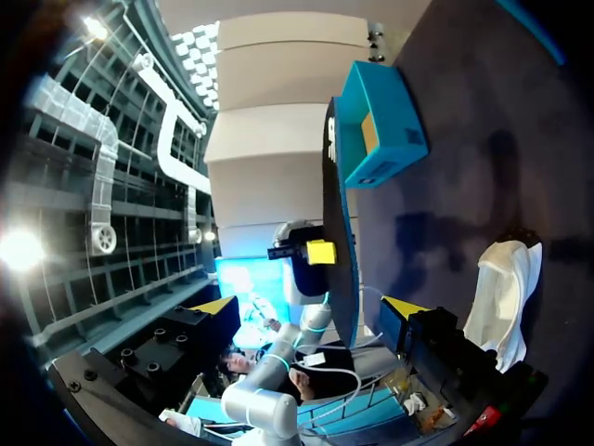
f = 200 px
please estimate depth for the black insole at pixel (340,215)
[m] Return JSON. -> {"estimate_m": 0.170}
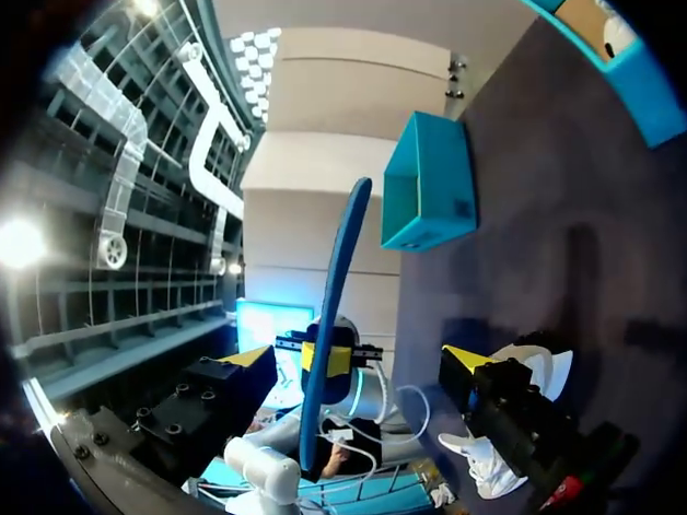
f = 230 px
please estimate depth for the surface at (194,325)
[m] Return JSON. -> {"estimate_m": 5.161}
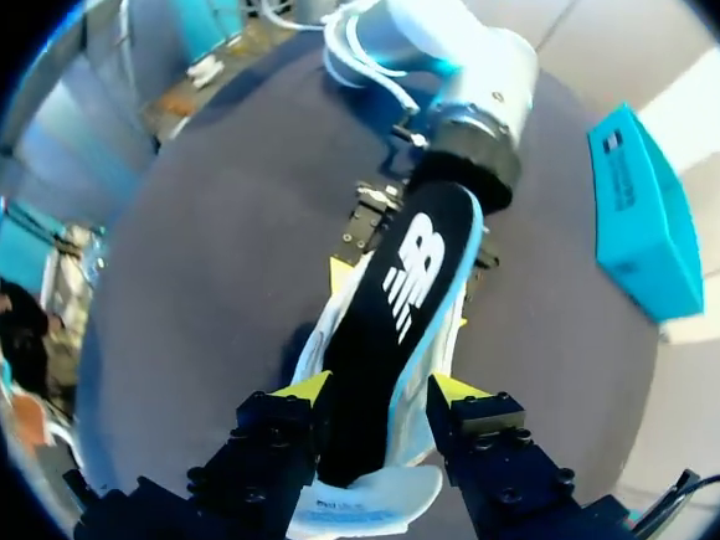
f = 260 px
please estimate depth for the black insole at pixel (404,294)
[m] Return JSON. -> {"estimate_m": 0.124}
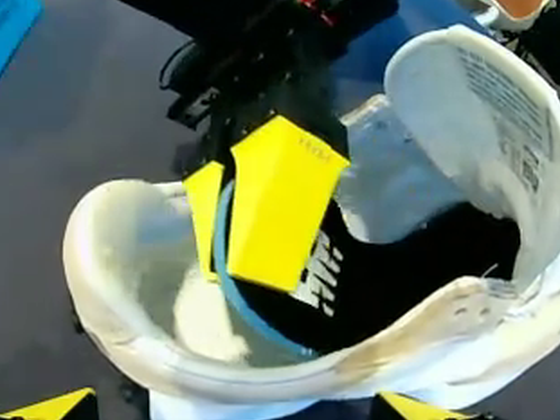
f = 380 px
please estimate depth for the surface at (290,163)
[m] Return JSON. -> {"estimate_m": 0.094}
